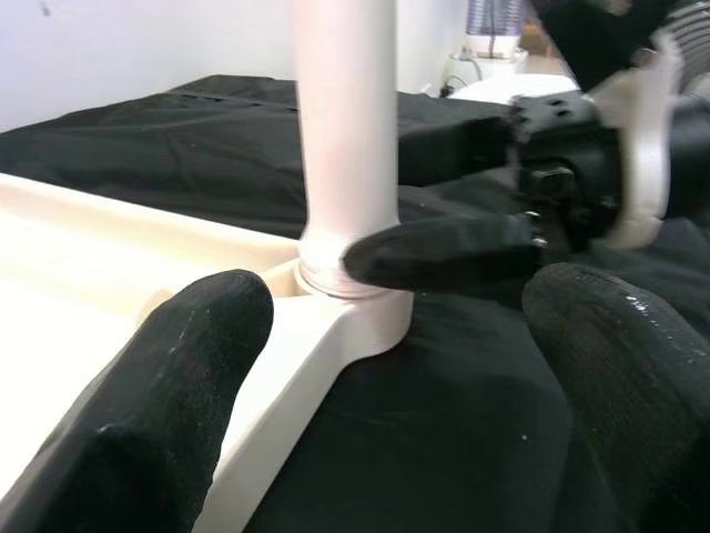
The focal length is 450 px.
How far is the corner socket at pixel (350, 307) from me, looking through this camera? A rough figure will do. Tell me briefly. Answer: I'd estimate 199 millimetres.
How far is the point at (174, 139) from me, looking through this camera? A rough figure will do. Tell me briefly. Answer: I'd estimate 454 millimetres.
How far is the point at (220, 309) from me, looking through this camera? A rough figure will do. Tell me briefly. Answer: I'd estimate 80 millimetres.
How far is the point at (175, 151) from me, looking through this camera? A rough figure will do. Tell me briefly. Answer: I'd estimate 433 millimetres.
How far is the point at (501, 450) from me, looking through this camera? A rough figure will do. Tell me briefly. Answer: I'd estimate 181 millimetres.
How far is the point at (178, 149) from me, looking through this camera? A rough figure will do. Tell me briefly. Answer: I'd estimate 437 millimetres.
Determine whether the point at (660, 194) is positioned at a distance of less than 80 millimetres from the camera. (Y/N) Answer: N.
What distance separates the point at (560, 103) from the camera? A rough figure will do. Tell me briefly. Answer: Depth: 177 millimetres.
